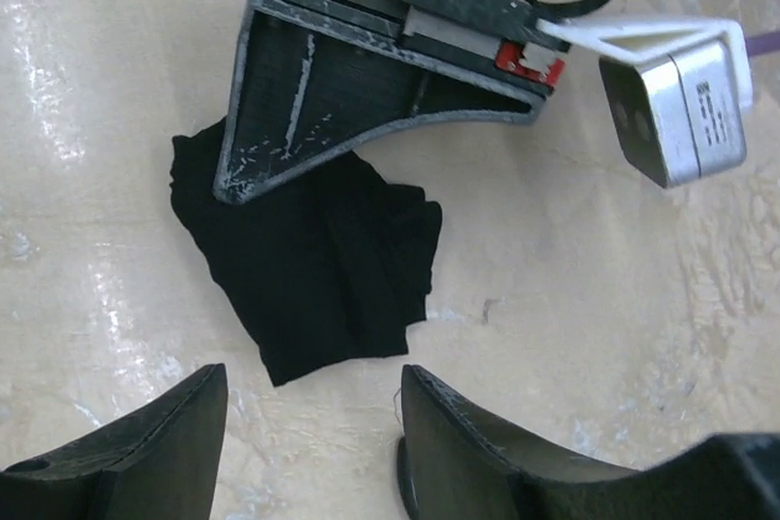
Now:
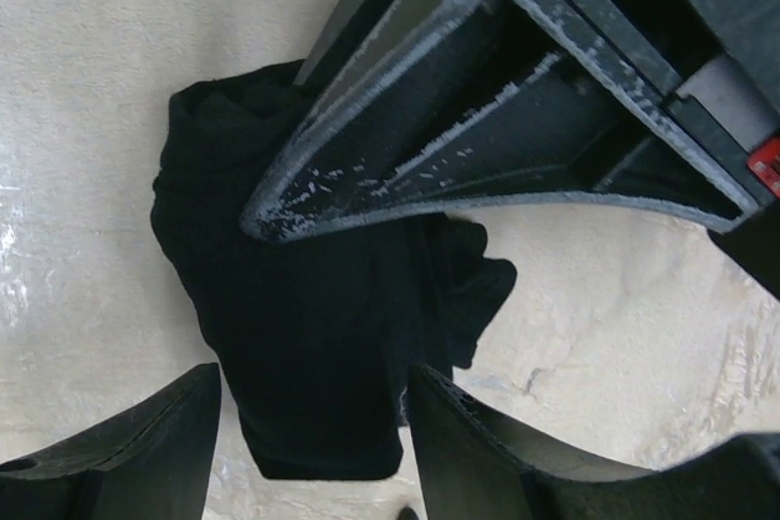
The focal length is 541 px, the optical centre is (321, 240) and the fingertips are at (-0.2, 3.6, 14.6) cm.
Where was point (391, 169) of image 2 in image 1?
[284, 138]
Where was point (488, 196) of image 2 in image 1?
[346, 140]
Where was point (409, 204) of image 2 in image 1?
[306, 160]
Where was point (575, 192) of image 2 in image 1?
[395, 121]
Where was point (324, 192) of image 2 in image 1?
[252, 163]
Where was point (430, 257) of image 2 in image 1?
[369, 206]
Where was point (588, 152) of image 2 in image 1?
[408, 97]
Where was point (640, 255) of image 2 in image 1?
[553, 192]
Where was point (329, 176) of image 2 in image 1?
[251, 151]
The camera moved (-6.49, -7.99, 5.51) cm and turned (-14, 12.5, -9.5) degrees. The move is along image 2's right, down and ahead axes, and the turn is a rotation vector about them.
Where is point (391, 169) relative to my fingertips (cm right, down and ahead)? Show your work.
Same point in image 1: (284, 138)
Lens distortion: small
With the camera's turn undone = (284, 138) rotated by (14, -12.5, 9.5) degrees = (185, -32)
Shift in x = 185 − 391 = -206 px
Pixels from centre = 185 − 321 = -136 px
Depth = (focal length × move right − pixels from centre × move ahead) ÷ shift = (541 × (-6.49) − (-136) × 5.51) ÷ (-206) = (-3511.09 − (-749.36)) ÷ (-206) = -2761.73 ÷ (-206) = 13.4 cm
Right of the camera = (x − centre x) × depth ÷ focal length = (391 − 321) × 13.4 ÷ 541 = 1.7 cm
Down from the camera = (y − centre y) × depth ÷ focal length = (169 − 240) × 13.4 ÷ 541 = -1.8 cm
From the fingertips = (right, down, depth) − fingertips = (1.7, -1.8, 13.4) − (-0.2, 3.6, 14.6) = (1.9, -5.4, -1.2) cm
If I closed now, would that point be between the fingertips? no
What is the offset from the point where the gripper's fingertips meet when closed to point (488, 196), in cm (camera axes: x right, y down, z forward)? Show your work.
Same point in image 1: (346, 140)
Lens distortion: small
With the camera's turn undone = (346, 140) rotated by (14, -12.5, 9.5) degrees = (254, -12)
Shift in x = 254 − 488 = -234 px
Pixels from centre = 254 − 321 = -67 px
Depth = (focal length × move right − pixels from centre × move ahead) ÷ shift = (541 × (-6.49) − (-67) × 5.51) ÷ (-234) = (-3511.09 − (-369.17)) ÷ (-234) = -3141.92 ÷ (-234) = 13.4 cm
Right of the camera = (x − centre x) × depth ÷ focal length = (488 − 321) × 13.4 ÷ 541 = 4.1 cm
Down from the camera = (y − centre y) × depth ÷ focal length = (196 − 240) × 13.4 ÷ 541 = -1.1 cm
From the fingertips = (right, down, depth) − fingertips = (4.1, -1.1, 13.4) − (-0.2, 3.6, 14.6) = (4.3, -4.7, -1.2) cm
If I closed now, would that point be between the fingertips? no
